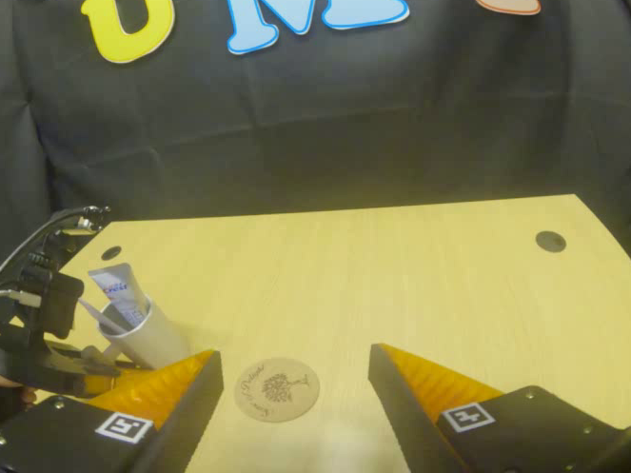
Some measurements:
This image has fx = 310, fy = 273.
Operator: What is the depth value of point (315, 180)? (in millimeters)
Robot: 612 millimeters
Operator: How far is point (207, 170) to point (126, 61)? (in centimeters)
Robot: 40.0 centimeters
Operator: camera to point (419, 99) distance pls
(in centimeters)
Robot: 45.2 centimeters
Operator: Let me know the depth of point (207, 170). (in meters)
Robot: 0.668 meters
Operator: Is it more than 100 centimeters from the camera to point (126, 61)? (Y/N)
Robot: N
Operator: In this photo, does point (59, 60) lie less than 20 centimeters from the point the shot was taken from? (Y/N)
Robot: N
